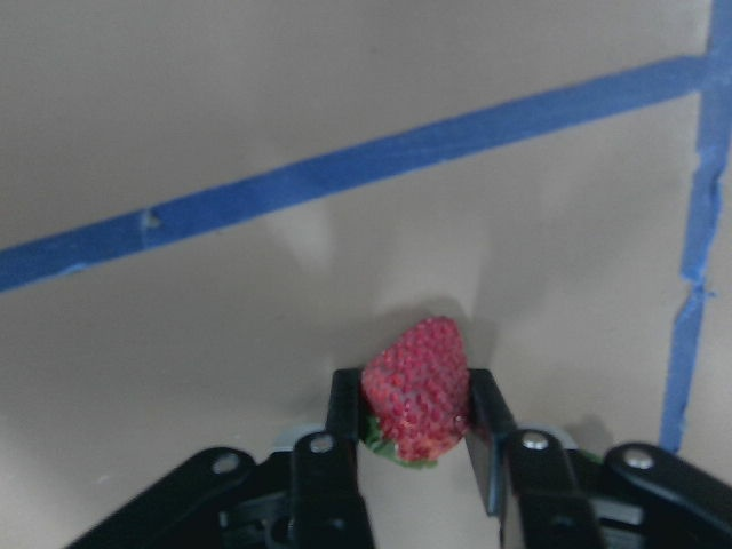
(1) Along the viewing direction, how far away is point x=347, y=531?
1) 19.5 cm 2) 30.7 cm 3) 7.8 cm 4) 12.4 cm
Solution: 3
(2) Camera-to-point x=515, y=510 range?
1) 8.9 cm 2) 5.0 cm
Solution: 1
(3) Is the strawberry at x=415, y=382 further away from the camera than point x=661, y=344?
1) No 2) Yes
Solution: 1
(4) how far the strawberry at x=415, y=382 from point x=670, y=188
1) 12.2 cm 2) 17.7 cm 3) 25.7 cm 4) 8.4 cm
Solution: 4
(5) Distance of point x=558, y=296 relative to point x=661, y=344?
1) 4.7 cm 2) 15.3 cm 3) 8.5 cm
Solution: 1
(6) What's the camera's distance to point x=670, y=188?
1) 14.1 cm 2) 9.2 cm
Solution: 1
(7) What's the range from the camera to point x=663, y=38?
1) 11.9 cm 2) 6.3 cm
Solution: 1
